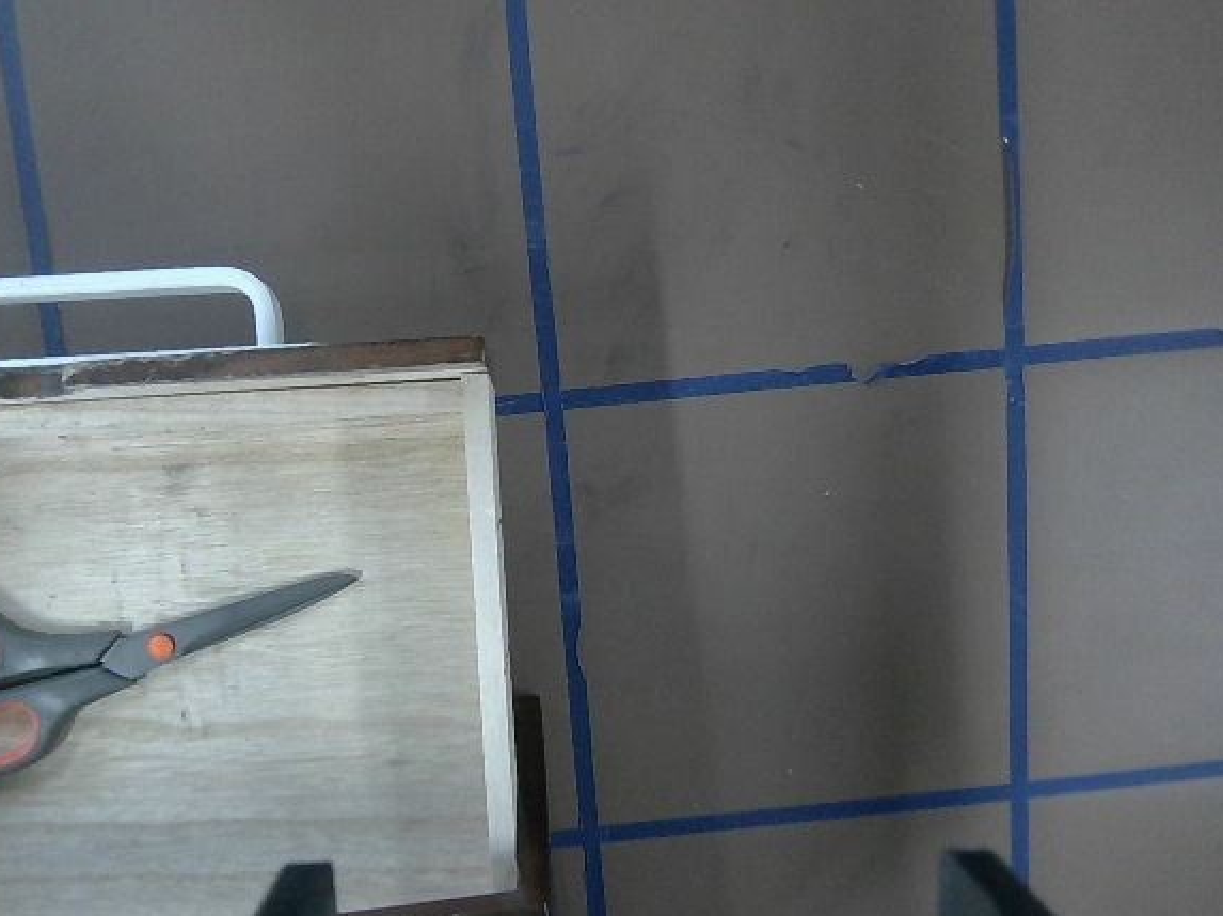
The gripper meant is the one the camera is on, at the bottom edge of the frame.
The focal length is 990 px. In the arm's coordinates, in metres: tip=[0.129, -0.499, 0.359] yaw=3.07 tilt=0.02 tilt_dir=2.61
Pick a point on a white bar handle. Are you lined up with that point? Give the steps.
White bar handle: pixel (171, 278)
Spot straight below the gripper: (571, 555)
Offset right in the picture: about -0.148 m
Offset up in the picture: about 0.125 m
Picture right, in the arm's axes = (cos(yaw), sin(yaw)) = (cos(3.07), sin(3.07)) = (-0.997, 0.072)
Picture up, in the arm's axes = (-sin(yaw), cos(yaw)) = (-0.072, -0.997)
Move = offset right * picture right + offset up * picture up = -0.148 * (-0.997, 0.072) + 0.125 * (-0.072, -0.997) = (0.139, -0.135) m
New position = tip + move = (0.129, -0.499) + (0.139, -0.135) = (0.268, -0.634) m
Distance to move = sqrt(0.139^2 + (-0.135)^2) = 0.194 m
Lined up (within 0.02 m)? 0.194 >= 0.02, so no
